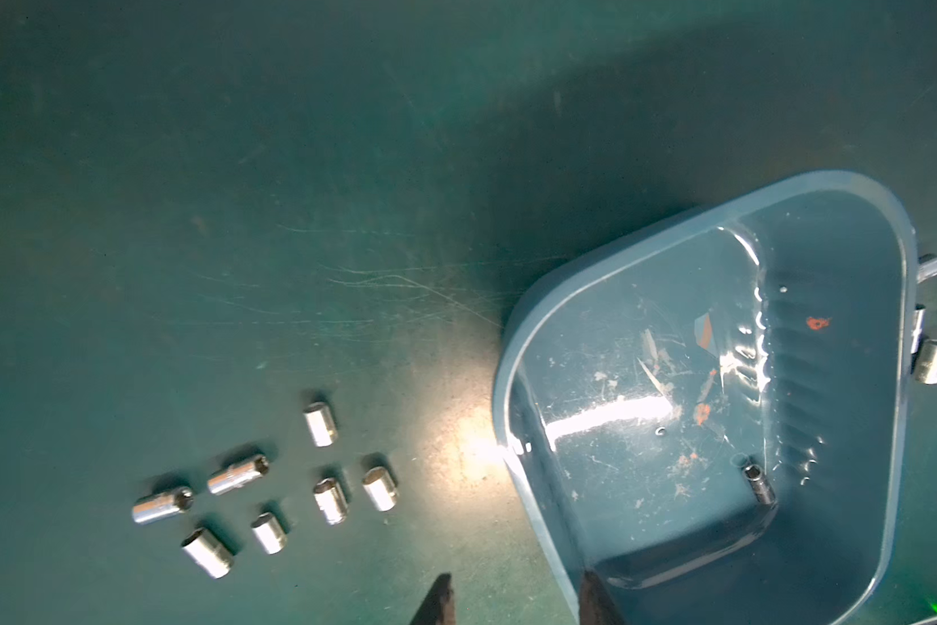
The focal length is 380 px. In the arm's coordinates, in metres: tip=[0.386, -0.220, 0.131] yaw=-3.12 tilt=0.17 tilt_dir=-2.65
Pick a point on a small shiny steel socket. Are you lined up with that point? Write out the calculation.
Small shiny steel socket: pixel (170, 502)
Where the gripper would land: (498, 427)
Gap right in the image ≈ -0.171 m
Gap up in the image ≈ -0.064 m
Image right, in the arm's axes = (cos(yaw), sin(yaw)) = (cos(-3.12), sin(-3.12)) = (-1.000, -0.022)
Image up, in the arm's axes = (-sin(yaw), cos(yaw)) = (0.022, -1.000)
Move = gap right · image right + gap up · image up = -0.171 · (-1.000, -0.022) + (-0.064) · (0.022, -1.000) = (0.170, 0.068) m
Target = tip + move = (0.386, -0.220) + (0.170, 0.068) = (0.556, -0.152) m
Length of the move = √(0.170² + 0.068²) = 0.183 m
Lined up (within 0.02 m)? 0.183 ≥ 0.02, so no
